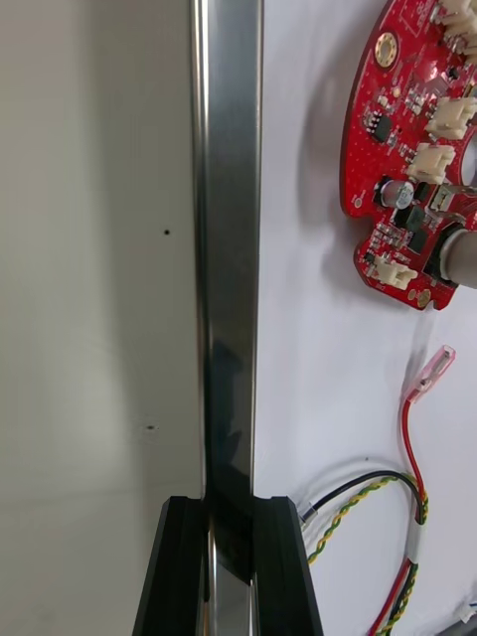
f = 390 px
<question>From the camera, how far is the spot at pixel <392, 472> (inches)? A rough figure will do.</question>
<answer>7 inches</answer>
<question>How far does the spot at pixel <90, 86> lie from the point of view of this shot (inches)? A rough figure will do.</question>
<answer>4 inches</answer>
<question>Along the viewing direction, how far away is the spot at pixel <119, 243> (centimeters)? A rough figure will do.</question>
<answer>11 centimeters</answer>
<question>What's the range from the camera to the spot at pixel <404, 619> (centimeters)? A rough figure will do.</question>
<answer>22 centimeters</answer>
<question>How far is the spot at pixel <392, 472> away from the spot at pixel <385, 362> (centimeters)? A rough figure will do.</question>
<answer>6 centimeters</answer>
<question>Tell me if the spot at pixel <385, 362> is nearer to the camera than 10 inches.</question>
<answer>yes</answer>
